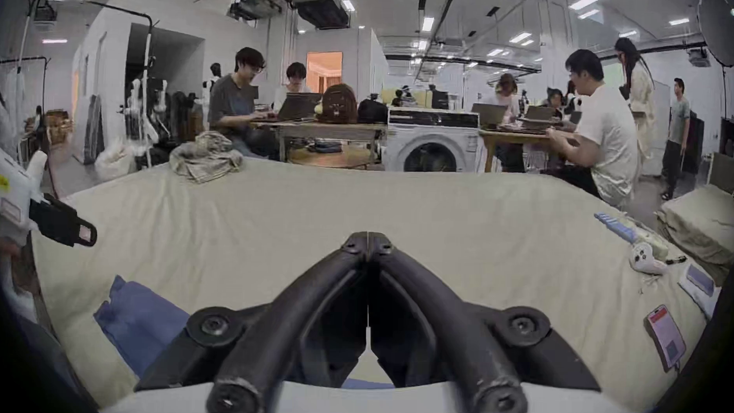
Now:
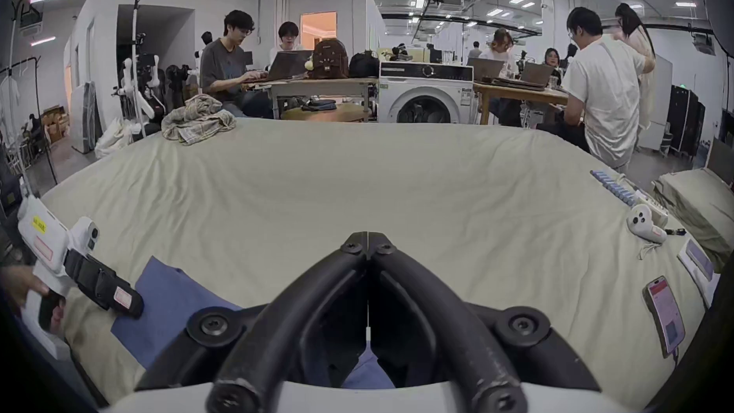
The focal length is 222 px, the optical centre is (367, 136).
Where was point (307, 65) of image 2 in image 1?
[317, 109]
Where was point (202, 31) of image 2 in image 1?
[211, 61]
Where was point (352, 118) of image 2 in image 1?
[359, 163]
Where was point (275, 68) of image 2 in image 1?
[284, 109]
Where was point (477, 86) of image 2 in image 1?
[482, 133]
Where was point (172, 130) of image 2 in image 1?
[181, 165]
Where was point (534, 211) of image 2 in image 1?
[542, 259]
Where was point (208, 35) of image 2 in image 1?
[216, 66]
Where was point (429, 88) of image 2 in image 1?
[436, 135]
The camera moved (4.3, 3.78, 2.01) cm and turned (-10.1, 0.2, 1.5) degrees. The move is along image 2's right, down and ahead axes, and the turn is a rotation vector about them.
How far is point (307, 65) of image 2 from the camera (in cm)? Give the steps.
Match in image 1: (317, 109)
Lens distortion: small
Corrected for the turn = (317, 109) rotated by (10.1, -0.2, -1.5) degrees = (313, 69)
Shift in x = 313 - 307 = 6 px, too small to triangulate
Depth ≈ 135.2 cm
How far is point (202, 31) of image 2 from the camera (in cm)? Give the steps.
Match in image 1: (211, 61)
Lens distortion: too large to triangulate
Depth ≈ 365.3 cm
